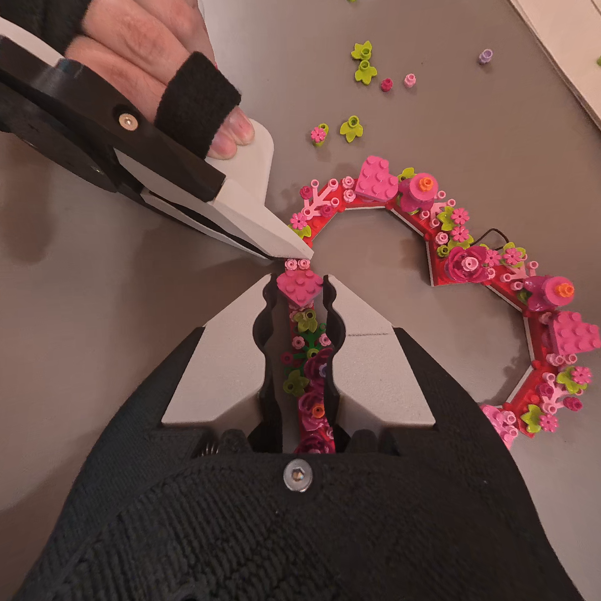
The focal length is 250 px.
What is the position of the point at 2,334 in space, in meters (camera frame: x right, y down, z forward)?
(-0.207, 0.024, 0.176)

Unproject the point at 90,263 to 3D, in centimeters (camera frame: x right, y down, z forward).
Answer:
(-14.7, -2.6, 17.7)

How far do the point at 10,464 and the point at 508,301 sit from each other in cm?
34.3

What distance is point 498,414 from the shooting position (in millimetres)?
142

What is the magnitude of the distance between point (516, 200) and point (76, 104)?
23.3 centimetres

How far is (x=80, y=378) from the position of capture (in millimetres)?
171

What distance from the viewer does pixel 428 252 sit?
164mm

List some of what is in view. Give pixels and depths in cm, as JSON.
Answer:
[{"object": "grey desk", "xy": [423, 107], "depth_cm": 17.6}]

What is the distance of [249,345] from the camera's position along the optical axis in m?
0.087

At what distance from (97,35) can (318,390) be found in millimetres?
180

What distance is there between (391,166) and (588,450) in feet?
0.714

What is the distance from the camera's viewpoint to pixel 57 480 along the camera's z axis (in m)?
0.166

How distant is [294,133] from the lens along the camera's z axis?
0.179 m

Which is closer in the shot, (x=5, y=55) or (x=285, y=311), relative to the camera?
(x=5, y=55)

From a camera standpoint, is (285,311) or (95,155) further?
(285,311)

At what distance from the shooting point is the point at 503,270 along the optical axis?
5.99 inches

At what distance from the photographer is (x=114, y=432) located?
0.203 ft

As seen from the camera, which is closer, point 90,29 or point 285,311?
point 90,29
